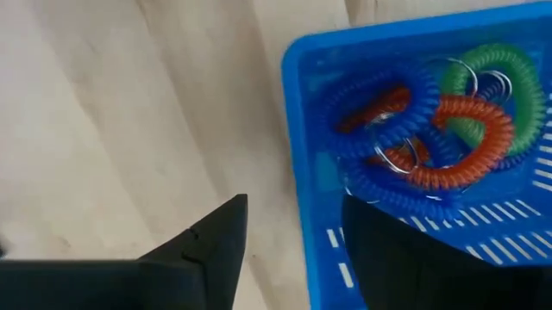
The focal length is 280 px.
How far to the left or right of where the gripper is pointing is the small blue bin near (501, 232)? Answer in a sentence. That's 11.7 cm to the right.
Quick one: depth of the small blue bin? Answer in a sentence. It's about 15.5 cm away.
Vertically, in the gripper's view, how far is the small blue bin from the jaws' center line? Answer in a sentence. Moving 3.8 cm down aligns it.
